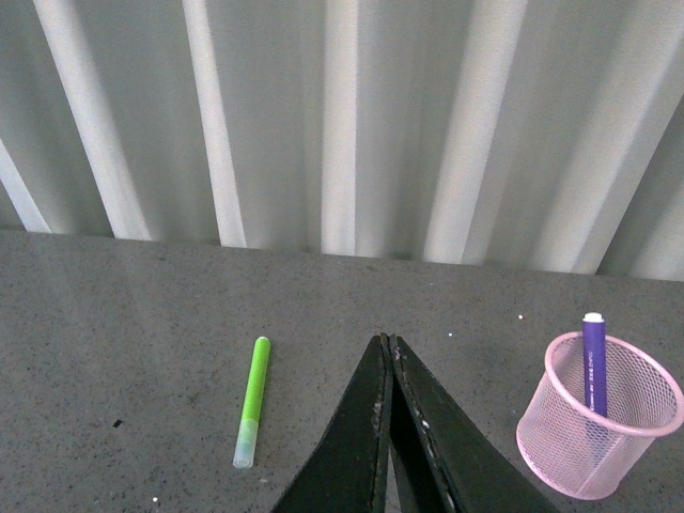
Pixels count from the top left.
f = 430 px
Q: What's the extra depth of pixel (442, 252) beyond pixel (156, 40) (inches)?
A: 4.2 in
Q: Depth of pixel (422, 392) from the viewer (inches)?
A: 3.0 in
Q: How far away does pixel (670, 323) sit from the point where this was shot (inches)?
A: 19.9 in
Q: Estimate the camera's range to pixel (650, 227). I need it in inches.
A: 22.4 in
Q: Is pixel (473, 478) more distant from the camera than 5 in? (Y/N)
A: N
